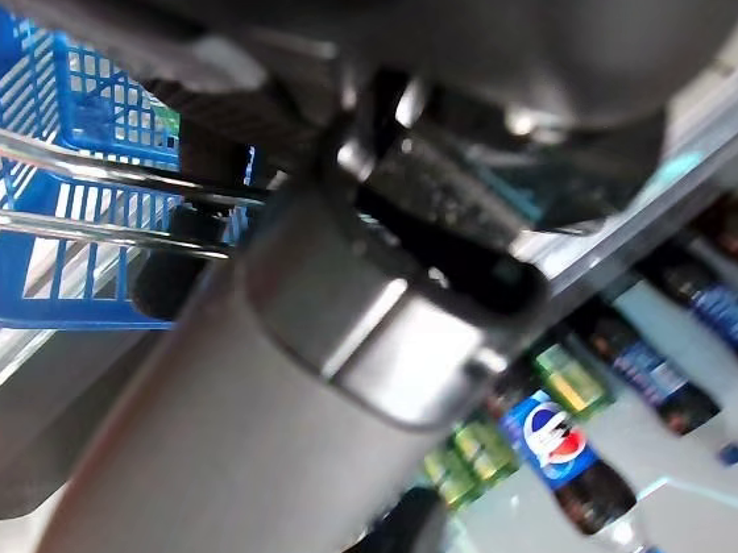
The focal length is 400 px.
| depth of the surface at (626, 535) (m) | 0.300 |
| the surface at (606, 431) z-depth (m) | 0.498 |
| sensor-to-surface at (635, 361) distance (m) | 0.471 |
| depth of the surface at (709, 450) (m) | 0.450 |
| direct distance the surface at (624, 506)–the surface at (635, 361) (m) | 0.220 |
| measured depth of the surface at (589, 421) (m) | 0.509 |
